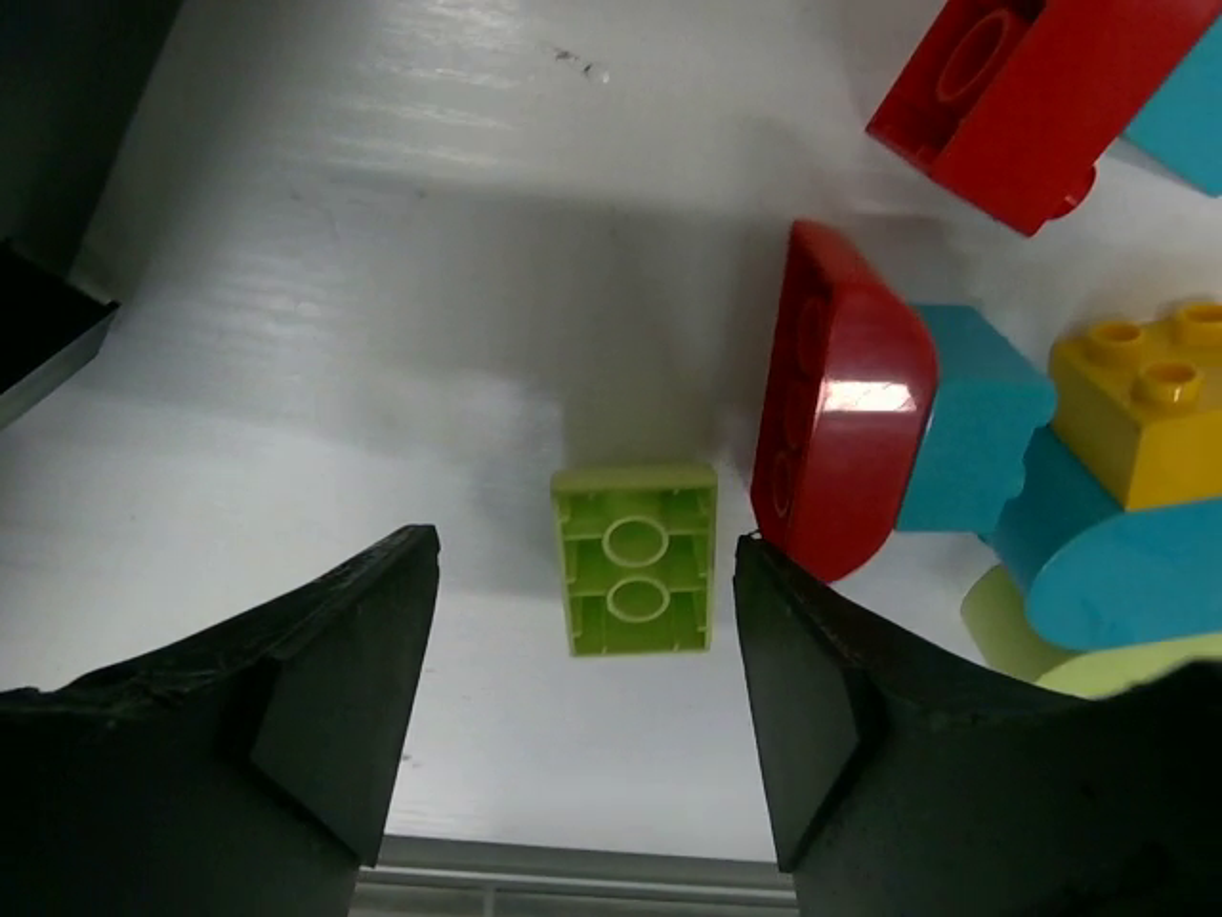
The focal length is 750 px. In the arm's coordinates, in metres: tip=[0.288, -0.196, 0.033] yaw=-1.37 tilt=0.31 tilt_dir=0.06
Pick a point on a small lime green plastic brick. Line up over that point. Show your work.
Small lime green plastic brick: at (636, 560)
Where the gripper would land: (580, 546)
Error right in the image ≈ 0.011 m
Error up in the image ≈ -0.003 m
Image right, in the arm's axes = (cos(yaw), sin(yaw)) = (cos(-1.37), sin(-1.37)) = (0.199, -0.980)
Image up, in the arm's axes = (-sin(yaw), cos(yaw)) = (0.980, 0.199)
Move = error right * image right + error up * image up = 0.011 * (0.199, -0.980) + (-0.003) * (0.980, 0.199) = (-0.001, -0.011) m
Goal = tip + move = (0.288, -0.196) + (-0.001, -0.011) = (0.287, -0.207) m
Distance to move = sqrt((-0.001)^2 + (-0.011)^2) = 0.011 m
Already lined up (within 0.02 m)? 0.011 < 0.02, so yes
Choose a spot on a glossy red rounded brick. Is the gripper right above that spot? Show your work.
Glossy red rounded brick: at (841, 402)
Where the gripper would land: (580, 546)
Error right in the image ≈ 0.042 m
Error up in the image ≈ 0.038 m
Image right, in the arm's axes = (cos(yaw), sin(yaw)) = (cos(-1.37), sin(-1.37)) = (0.199, -0.980)
Image up, in the arm's axes = (-sin(yaw), cos(yaw)) = (0.980, 0.199)
Move = error right * image right + error up * image up = 0.042 * (0.199, -0.980) + 0.038 * (0.980, 0.199) = (0.046, -0.034) m
Goal = tip + move = (0.288, -0.196) + (0.046, -0.034) = (0.334, -0.230) m
Distance to move = sqrt(0.046^2 + (-0.034)^2) = 0.057 m
Lined up (within 0.02 m)? 0.057 >= 0.02, so no
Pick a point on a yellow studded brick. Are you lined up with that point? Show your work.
Yellow studded brick: at (1146, 392)
Where the gripper would land: (580, 546)
Error right in the image ≈ 0.098 m
Error up in the image ≈ 0.036 m
Image right, in the arm's axes = (cos(yaw), sin(yaw)) = (cos(-1.37), sin(-1.37)) = (0.199, -0.980)
Image up, in the arm's axes = (-sin(yaw), cos(yaw)) = (0.980, 0.199)
Move = error right * image right + error up * image up = 0.098 * (0.199, -0.980) + 0.036 * (0.980, 0.199) = (0.055, -0.089) m
Goal = tip + move = (0.288, -0.196) + (0.055, -0.089) = (0.343, -0.285) m
Distance to move = sqrt(0.055^2 + (-0.089)^2) = 0.105 m
Lined up (within 0.02 m)? 0.105 >= 0.02, so no
